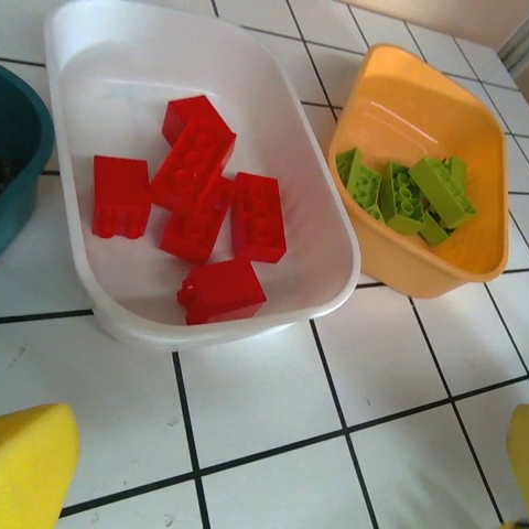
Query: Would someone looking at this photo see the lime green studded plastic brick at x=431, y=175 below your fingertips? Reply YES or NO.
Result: NO.
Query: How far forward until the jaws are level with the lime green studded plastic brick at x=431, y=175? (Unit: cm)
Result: About 30.1 centimetres.
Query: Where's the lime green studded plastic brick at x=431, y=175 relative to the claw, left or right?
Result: Right, I think.
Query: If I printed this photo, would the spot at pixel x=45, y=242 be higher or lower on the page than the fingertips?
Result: The spot at pixel x=45, y=242 is higher in the photo.
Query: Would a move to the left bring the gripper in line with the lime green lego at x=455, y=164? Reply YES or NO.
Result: NO
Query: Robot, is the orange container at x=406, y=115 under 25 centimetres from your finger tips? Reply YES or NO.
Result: NO
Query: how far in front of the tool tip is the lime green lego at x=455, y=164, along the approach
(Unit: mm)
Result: I'd say 358 millimetres.
